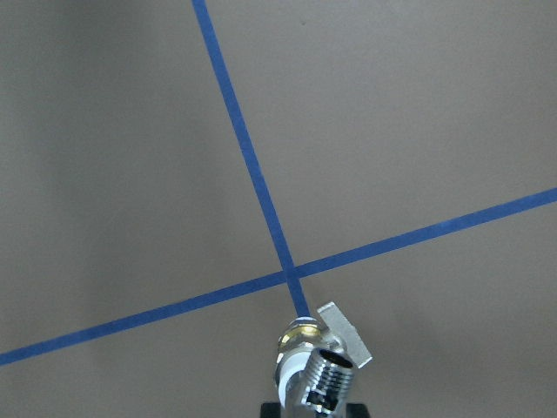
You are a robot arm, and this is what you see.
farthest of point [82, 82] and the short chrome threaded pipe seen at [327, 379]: point [82, 82]
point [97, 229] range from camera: 13.0 inches
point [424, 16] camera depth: 11.9 inches
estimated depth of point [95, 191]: 13.0 inches
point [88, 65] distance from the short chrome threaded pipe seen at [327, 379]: 11.9 inches
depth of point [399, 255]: 12.2 inches
